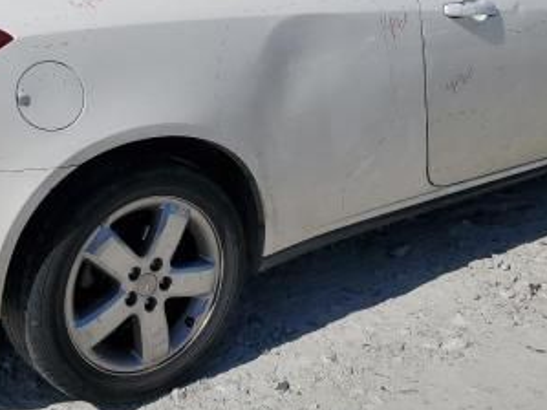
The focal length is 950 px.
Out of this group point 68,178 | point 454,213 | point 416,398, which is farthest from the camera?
point 454,213

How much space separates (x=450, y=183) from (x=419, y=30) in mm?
607

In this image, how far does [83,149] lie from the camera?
2344 mm

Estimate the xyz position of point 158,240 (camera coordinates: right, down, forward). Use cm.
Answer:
(-32, 10, 261)

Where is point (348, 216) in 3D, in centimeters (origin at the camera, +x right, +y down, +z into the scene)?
(24, 4, 311)

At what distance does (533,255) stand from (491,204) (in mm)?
563

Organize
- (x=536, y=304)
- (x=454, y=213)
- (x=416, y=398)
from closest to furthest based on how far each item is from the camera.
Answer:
1. (x=416, y=398)
2. (x=536, y=304)
3. (x=454, y=213)

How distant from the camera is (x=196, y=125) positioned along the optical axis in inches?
101

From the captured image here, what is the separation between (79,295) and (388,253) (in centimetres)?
152

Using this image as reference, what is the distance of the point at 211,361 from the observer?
9.79 feet

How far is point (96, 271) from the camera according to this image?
2598mm

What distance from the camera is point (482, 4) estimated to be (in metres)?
3.24

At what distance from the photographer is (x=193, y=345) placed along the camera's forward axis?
9.21 feet

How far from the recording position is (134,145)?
248 centimetres

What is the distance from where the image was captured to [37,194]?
2.32 metres

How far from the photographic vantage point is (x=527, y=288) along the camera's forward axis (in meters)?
3.50

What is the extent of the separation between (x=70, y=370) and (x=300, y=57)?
1.10m

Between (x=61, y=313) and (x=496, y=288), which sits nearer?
(x=61, y=313)

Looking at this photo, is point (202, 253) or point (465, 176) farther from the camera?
point (465, 176)

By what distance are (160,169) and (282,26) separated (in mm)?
568

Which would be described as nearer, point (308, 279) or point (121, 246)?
point (121, 246)

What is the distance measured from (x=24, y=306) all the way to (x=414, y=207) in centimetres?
144

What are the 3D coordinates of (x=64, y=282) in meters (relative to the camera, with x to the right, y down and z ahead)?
(-0.54, 0.20, 2.46)
